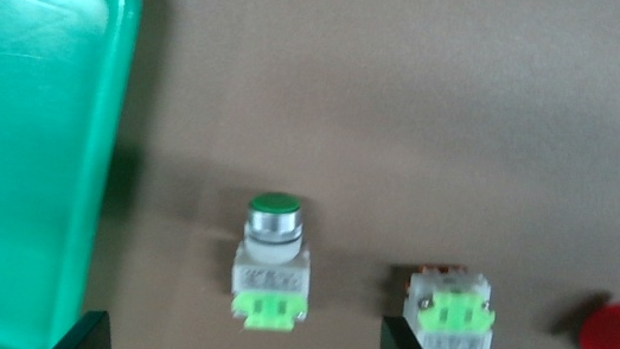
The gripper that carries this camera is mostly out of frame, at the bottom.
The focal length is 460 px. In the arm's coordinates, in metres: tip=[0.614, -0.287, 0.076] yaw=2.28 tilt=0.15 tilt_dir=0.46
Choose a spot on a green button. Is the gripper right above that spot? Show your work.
Green button: at (275, 260)
Where the gripper would land: (258, 271)
Error right in the image: about 0.007 m
Error up in the image: about 0.004 m
Image right, in the arm's axes = (cos(yaw), sin(yaw)) = (cos(2.28), sin(2.28)) = (-0.651, 0.759)
Image up, in the arm's axes = (-sin(yaw), cos(yaw)) = (-0.759, -0.651)
Move = error right * image right + error up * image up = 0.007 * (-0.651, 0.759) + 0.004 * (-0.759, -0.651) = (-0.008, 0.003) m
Goal = tip + move = (0.614, -0.287) + (-0.008, 0.003) = (0.606, -0.284) m
Distance to move = sqrt((-0.008)^2 + 0.003^2) = 0.009 m
Lined up (within 0.02 m)? 0.009 < 0.02, so yes
